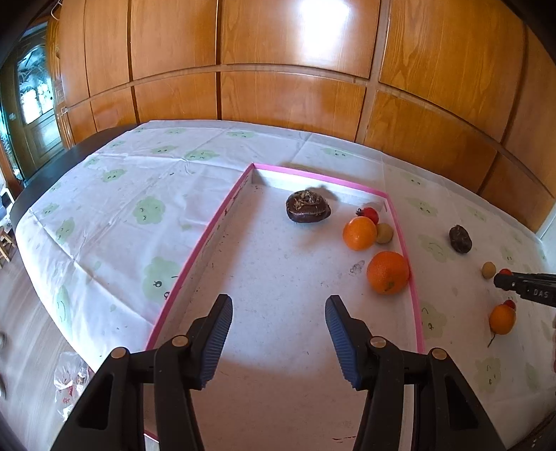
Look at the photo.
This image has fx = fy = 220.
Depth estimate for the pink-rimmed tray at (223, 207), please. 0.212 meters from the camera.
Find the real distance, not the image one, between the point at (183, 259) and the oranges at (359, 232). It comes to 0.174 meters.
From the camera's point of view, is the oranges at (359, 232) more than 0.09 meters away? Yes
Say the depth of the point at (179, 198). Somewhere near 0.267 meters.
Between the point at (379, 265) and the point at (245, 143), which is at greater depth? Probably the point at (245, 143).
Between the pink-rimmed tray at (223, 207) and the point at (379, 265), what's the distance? roughly 0.156 meters
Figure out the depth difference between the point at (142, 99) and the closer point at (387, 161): Close to 0.143 meters.
